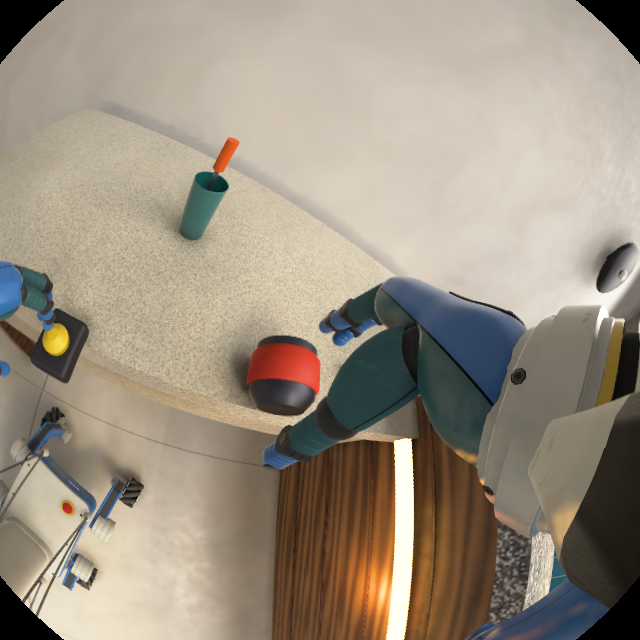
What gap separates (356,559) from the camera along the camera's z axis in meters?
0.521

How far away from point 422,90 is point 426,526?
1193mm

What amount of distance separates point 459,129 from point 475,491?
1006 millimetres

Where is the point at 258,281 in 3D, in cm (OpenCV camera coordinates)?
(-13.0, -8.1, 50.5)

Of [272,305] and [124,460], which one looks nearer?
[272,305]

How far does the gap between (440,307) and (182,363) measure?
1.192 feet

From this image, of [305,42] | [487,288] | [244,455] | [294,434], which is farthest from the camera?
[487,288]

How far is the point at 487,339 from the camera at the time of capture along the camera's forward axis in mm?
56

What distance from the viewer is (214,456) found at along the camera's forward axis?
0.913 meters

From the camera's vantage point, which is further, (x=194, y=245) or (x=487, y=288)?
(x=487, y=288)

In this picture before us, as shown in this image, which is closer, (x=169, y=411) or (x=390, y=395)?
(x=390, y=395)

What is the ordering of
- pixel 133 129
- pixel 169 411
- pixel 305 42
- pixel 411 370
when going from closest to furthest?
pixel 411 370 → pixel 305 42 → pixel 133 129 → pixel 169 411

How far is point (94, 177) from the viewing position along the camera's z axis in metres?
0.319

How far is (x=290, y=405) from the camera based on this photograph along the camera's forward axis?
318 millimetres

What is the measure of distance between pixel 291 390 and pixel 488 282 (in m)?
1.187

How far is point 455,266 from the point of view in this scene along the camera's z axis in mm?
989

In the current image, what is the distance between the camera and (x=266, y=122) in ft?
1.845

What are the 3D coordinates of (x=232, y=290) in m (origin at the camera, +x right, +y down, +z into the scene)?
(-0.168, -0.057, 0.453)

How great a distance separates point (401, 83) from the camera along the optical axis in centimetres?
43.7

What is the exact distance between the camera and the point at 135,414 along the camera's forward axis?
2.549ft

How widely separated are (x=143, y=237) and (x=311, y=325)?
0.400 meters

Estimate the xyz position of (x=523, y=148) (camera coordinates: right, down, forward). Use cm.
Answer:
(70.6, -59.5, 49.7)

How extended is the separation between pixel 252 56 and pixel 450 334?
0.825 metres
